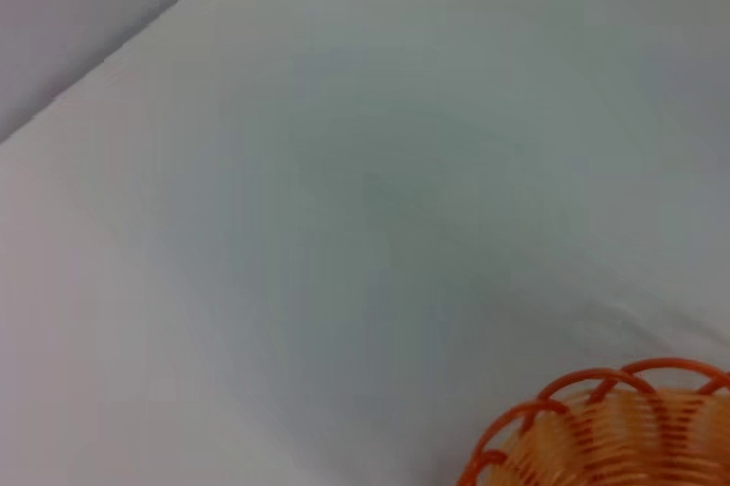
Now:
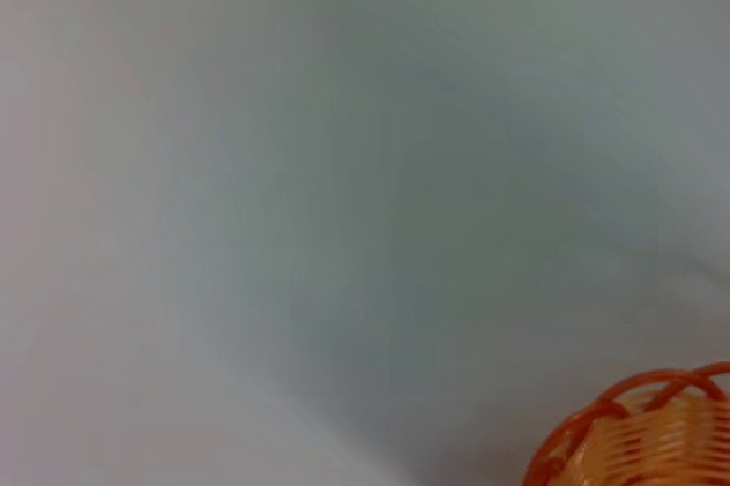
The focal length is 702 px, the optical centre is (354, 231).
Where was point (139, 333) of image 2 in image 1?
[177, 394]
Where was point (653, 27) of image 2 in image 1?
[613, 131]
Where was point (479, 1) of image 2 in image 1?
[465, 115]
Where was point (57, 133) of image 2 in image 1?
[112, 229]
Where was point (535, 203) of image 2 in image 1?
[520, 276]
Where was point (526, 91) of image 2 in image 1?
[508, 185]
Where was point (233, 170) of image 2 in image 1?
[260, 254]
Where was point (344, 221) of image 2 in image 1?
[355, 294]
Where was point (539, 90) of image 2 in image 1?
[520, 184]
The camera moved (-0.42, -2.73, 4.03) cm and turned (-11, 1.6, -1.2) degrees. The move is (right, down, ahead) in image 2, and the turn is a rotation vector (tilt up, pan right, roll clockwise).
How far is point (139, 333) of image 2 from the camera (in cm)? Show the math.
In image 1: (177, 394)
Lens distortion: small
Corrected for the turn = (177, 394) rotated by (11, -1.6, 1.2) degrees = (159, 253)
Parallax in y = 253 − 333 = -80 px
Pixels from centre = 253 − 231 = 22 px
Depth = (focal length × move down − pixels from centre × move ahead) ÷ parallax = (702 × (-2.73) − 22 × 4.03) ÷ (-80) = (-1916.46 − 88.66) ÷ (-80) = -2005.12 ÷ (-80) = 25.1 cm
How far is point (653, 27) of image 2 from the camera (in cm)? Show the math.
In image 1: (613, 131)
Lens distortion: small
Corrected for the turn = (613, 131) rotated by (11, -1.6, 1.2) degrees = (606, -5)
Parallax in x = 606 − 653 = -47 px
Pixels from centre = 606 − 354 = 252 px
Depth = (focal length × move right − pixels from centre × move ahead) ÷ parallax = (702 × (-0.42) − 252 × 4.03) ÷ (-47) = (-294.84 − 1015.56) ÷ (-47) = -1310.4 ÷ (-47) = 27.9 cm
